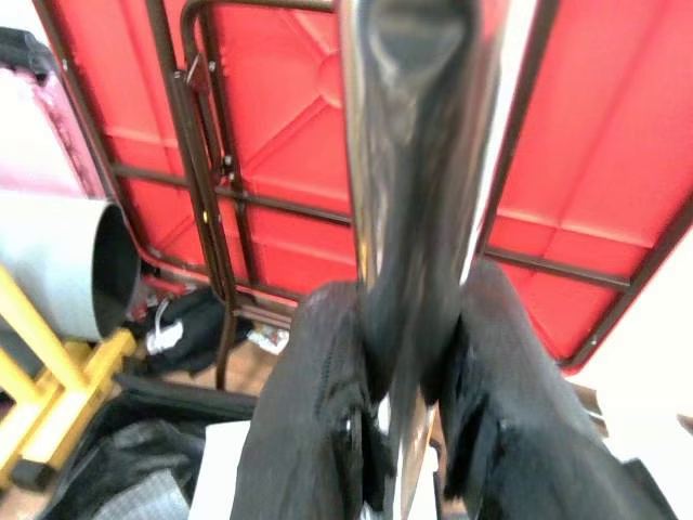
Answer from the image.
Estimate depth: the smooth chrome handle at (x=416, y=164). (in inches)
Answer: around 2.5 inches
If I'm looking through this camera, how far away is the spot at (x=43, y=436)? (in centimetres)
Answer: around 81.2 centimetres
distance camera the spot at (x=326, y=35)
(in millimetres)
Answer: around 498 millimetres
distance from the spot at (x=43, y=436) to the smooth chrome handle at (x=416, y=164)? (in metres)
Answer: around 1.006 metres
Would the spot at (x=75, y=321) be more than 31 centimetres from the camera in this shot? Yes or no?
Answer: yes
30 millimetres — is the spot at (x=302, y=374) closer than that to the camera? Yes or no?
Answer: no
